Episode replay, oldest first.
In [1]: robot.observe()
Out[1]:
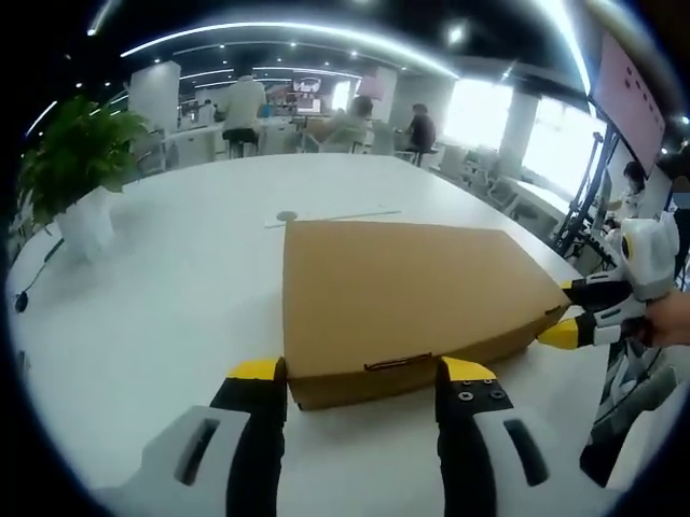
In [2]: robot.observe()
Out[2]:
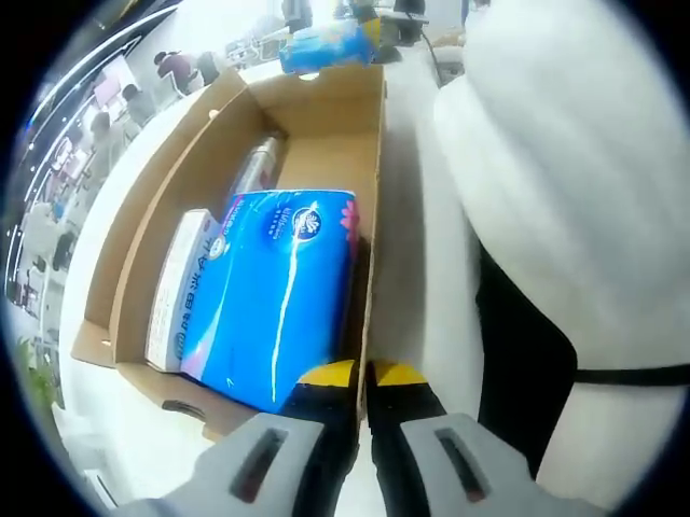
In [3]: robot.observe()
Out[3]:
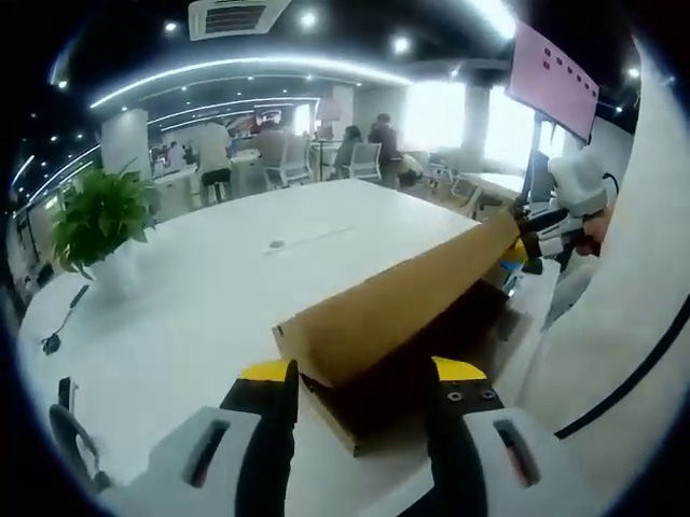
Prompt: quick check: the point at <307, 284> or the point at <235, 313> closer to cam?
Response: The point at <235, 313>

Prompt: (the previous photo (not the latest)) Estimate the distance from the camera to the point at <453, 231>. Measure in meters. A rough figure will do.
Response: About 0.18 m

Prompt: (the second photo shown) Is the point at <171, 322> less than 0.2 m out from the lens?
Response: Yes

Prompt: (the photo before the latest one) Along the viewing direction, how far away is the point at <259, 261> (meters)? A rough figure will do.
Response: About 0.12 m

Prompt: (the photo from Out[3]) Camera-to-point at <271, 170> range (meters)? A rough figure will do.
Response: About 2.58 m

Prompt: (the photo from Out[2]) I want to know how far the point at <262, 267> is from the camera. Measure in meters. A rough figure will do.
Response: About 0.11 m

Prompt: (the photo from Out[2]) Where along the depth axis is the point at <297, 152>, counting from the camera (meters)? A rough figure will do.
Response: About 0.23 m

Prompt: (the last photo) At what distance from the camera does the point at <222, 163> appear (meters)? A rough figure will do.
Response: About 2.10 m

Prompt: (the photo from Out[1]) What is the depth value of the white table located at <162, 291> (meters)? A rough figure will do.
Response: About 0.22 m

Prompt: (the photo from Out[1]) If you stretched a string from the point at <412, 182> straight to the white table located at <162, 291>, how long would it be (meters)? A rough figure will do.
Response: About 0.75 m

